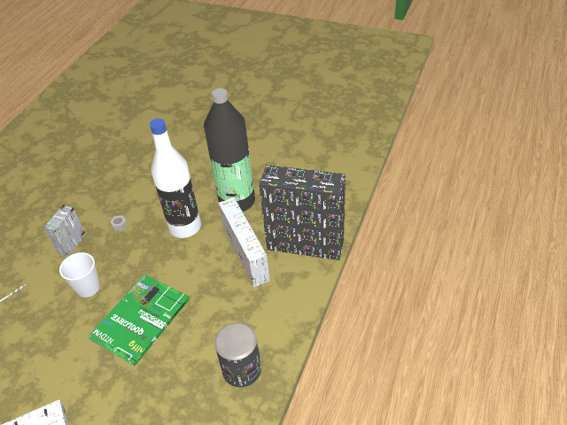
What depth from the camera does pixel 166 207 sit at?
127.7 centimetres

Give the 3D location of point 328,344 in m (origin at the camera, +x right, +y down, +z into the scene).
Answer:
(0.163, 0.482, 2.151)

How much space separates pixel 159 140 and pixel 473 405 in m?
1.424

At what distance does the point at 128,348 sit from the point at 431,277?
147.6 cm

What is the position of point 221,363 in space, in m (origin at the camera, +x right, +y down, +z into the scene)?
(-0.111, 0.268, 1.047)

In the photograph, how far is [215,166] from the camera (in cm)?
129.2

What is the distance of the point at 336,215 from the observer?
117.3cm

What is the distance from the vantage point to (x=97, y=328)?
1.181 m

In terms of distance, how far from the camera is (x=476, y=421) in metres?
1.931

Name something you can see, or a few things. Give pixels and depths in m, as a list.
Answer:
- box (65,230): 1.294 m
- can (238,354): 1.011 m

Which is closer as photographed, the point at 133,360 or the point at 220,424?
the point at 220,424

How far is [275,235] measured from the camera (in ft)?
4.136

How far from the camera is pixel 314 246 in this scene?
126.0 cm

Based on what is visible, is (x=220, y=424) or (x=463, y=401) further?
(x=463, y=401)

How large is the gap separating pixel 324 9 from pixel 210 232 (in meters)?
2.831

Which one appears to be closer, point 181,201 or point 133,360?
point 133,360

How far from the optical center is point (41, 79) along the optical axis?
3.435 m

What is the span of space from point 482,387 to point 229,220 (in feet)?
4.058
